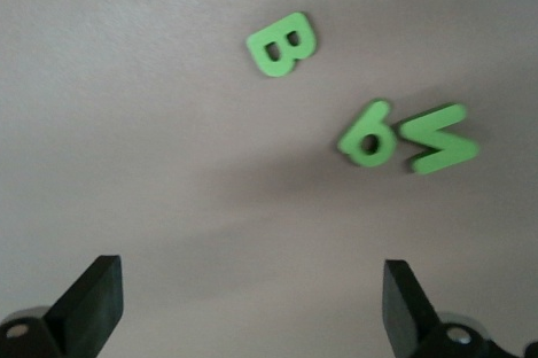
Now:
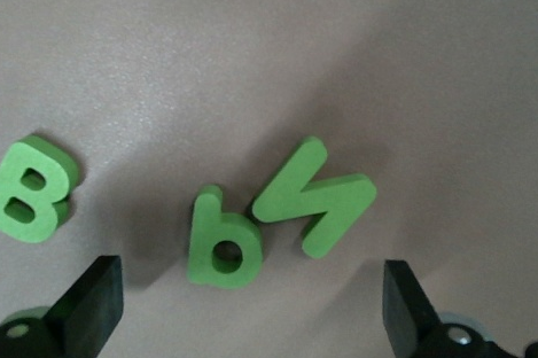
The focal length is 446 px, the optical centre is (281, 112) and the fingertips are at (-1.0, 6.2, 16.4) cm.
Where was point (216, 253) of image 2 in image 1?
[364, 139]
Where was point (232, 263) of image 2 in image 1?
[368, 151]
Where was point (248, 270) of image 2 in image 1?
[376, 159]
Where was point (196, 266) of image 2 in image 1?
[349, 139]
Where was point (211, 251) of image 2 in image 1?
[362, 136]
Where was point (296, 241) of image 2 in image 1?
[408, 159]
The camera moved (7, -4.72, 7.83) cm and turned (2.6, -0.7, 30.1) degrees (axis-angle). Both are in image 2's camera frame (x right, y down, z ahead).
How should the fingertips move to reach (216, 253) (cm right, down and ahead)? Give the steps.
Same point in image 1: (364, 139)
Lens distortion: small
Without the rotation = (364, 139) rotated by (-2.6, 0.7, -30.1) degrees = (377, 112)
Parallax in x = 377 - 216 = 161 px
Pixels from centre = 377 - 281 = 96 px
Depth = (focal length * move right - pixels from centre * move ahead) / parallax = (446 * 7 - 96 * 7.83) / 161 = (3122 - 751.68) / 161 = 2370.32 / 161 = 14.7 cm
Right of the camera = (x - centre x) * depth / focal length = (216 - 281) * 14.7 / 446 = -2.1 cm
Down from the camera = (y - centre y) * depth / focal length = (253 - 112) * 14.7 / 446 = 4.6 cm
Offset = (right, down, depth) - fingertips = (-2.1, 4.6, 14.7) - (-1.0, 6.2, 16.4) = (-1.1, -1.6, -1.7) cm
Between the fingers? maybe
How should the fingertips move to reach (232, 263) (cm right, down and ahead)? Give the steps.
Same point in image 1: (368, 151)
Lens distortion: small
Without the rotation = (368, 151) rotated by (-2.6, 0.7, -30.1) degrees = (387, 120)
Parallax in x = 387 - 232 = 155 px
Pixels from centre = 387 - 281 = 106 px
Depth = (focal length * move right - pixels from centre * move ahead) / parallax = (446 * 7 - 106 * 7.83) / 155 = (3122 - 829.98) / 155 = 2292.02 / 155 = 14.8 cm
Right of the camera = (x - centre x) * depth / focal length = (232 - 281) * 14.8 / 446 = -1.6 cm
Down from the camera = (y - centre y) * depth / focal length = (263 - 112) * 14.8 / 446 = 5.0 cm
Offset = (right, down, depth) - fingertips = (-1.6, 5.0, 14.8) - (-1.0, 6.2, 16.4) = (-0.6, -1.2, -1.6) cm
Between the fingers? maybe
